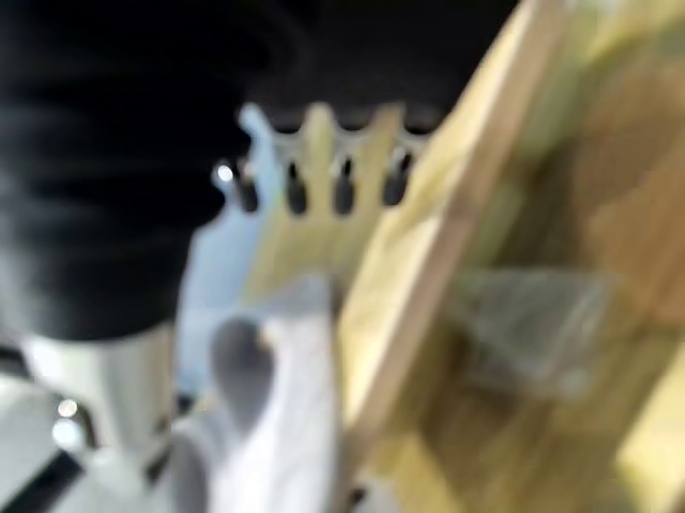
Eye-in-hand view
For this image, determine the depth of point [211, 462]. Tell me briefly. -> Looks like 194 millimetres.
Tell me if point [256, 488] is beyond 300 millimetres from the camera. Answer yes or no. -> no
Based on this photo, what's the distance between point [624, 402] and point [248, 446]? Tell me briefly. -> Best guess: 206 millimetres.
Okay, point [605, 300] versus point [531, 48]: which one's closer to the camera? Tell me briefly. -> Point [531, 48], by the look of it.
